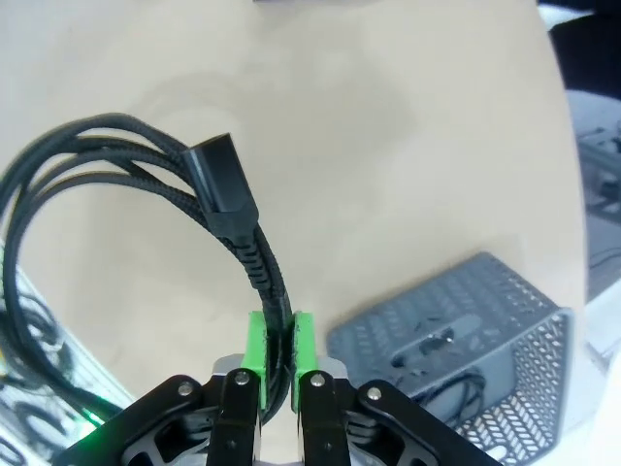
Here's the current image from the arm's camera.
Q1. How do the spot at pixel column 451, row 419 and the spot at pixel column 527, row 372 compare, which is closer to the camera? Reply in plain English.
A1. Of the spot at pixel column 451, row 419 and the spot at pixel column 527, row 372, the camera is closer to the spot at pixel column 527, row 372.

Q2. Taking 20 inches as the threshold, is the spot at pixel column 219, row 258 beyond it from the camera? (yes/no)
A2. No.

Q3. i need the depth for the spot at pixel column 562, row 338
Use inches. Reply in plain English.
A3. The range from the camera to the spot at pixel column 562, row 338 is 10.0 inches.

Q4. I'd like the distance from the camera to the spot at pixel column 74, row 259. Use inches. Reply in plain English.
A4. Relative to the camera, the spot at pixel column 74, row 259 sits at a depth of 11.8 inches.

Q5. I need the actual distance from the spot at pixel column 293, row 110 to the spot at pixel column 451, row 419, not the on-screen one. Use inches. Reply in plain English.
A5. The distance separating the spot at pixel column 293, row 110 and the spot at pixel column 451, row 419 is roughly 18.3 inches.

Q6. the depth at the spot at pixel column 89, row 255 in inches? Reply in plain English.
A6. The distance from the camera to the spot at pixel column 89, row 255 is 11.9 inches.

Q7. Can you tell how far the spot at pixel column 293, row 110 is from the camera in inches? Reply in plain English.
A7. The spot at pixel column 293, row 110 appears at a camera distance of 10.5 inches.

